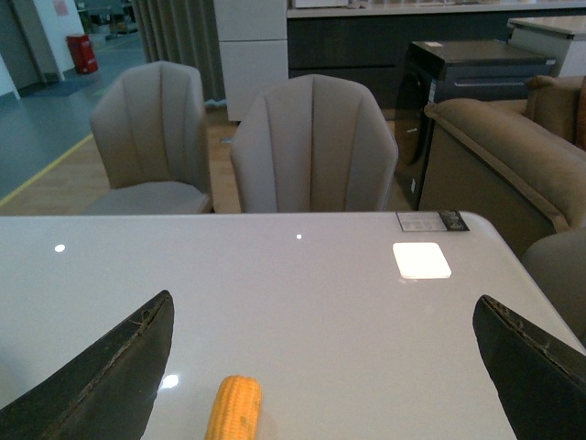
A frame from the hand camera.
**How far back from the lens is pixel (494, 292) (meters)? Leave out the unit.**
0.602

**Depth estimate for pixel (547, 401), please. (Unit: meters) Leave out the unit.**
0.075

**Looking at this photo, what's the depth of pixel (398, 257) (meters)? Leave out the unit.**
0.684

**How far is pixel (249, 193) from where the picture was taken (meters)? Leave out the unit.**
1.011

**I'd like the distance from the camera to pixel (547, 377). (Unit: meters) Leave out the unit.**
0.075

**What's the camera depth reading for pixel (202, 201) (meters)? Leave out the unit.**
1.433

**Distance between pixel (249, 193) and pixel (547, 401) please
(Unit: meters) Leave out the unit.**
0.960

